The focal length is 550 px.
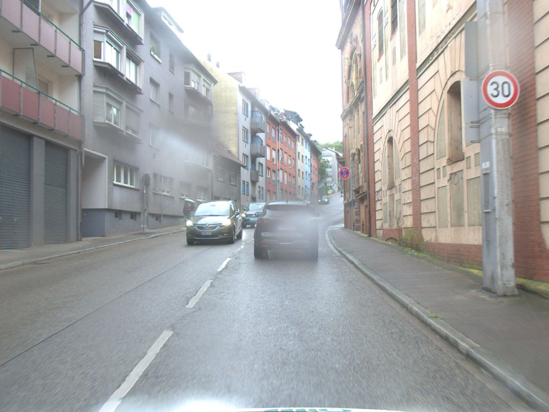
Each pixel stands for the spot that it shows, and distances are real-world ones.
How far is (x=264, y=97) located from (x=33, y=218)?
4940 centimetres

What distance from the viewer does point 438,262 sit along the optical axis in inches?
498

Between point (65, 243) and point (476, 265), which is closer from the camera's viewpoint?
point (476, 265)

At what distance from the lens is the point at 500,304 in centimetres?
789

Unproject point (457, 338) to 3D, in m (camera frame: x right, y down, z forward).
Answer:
(2.18, 1.51, 6.59)

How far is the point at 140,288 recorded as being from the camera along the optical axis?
33.4ft

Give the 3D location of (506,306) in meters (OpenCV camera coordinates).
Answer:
(3.23, 1.33, 7.70)

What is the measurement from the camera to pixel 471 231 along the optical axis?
38.3ft

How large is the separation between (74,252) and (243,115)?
41.1 metres

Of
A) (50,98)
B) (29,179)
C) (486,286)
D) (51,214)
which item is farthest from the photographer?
(50,98)

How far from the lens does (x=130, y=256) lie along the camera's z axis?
1708 centimetres

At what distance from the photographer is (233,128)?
187 feet

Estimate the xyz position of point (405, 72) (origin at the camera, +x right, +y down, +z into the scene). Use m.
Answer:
(4.07, -3.96, 17.18)

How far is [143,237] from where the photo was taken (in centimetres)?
2764

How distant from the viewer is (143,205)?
32.6 m

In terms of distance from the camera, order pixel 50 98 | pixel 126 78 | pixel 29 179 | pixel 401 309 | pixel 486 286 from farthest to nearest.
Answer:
pixel 126 78
pixel 50 98
pixel 29 179
pixel 486 286
pixel 401 309

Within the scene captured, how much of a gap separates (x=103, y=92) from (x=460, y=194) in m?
19.1

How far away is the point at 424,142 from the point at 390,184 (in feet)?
15.1

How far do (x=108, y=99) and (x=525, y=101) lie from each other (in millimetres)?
21795

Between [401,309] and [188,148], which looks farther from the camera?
[188,148]

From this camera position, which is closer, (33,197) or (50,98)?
(33,197)

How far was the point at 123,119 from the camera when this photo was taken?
2839 centimetres

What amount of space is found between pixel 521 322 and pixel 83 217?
79.3 ft
